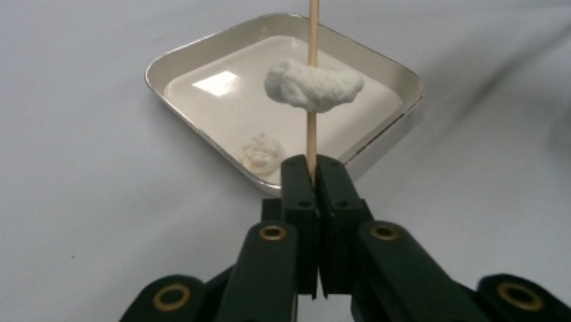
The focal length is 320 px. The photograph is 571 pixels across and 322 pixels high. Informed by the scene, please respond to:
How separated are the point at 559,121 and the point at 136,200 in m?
0.293

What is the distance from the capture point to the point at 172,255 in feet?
0.486

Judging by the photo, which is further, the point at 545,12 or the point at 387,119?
the point at 545,12

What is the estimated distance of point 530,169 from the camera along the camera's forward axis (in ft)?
0.667

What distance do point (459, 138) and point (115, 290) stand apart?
22.0 centimetres

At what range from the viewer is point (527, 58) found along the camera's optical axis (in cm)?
29.6

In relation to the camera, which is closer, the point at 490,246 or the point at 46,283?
the point at 46,283

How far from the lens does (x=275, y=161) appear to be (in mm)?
181

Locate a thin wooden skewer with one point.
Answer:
(314, 31)

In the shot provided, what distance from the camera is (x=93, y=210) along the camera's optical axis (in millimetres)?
160

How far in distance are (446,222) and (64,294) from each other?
187mm

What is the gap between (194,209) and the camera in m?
0.165

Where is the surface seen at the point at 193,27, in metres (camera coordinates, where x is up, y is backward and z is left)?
(0.122, -0.289, 0.084)

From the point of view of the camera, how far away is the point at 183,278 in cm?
6.1

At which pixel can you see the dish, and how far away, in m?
(208, 109), 0.214 m

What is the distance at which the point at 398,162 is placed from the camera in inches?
7.81

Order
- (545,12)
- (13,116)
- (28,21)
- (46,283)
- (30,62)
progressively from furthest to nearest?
(545,12) > (28,21) > (30,62) > (13,116) > (46,283)

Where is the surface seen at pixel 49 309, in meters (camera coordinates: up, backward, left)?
(-0.062, -0.129, 0.098)

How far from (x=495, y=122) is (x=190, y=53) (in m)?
0.226
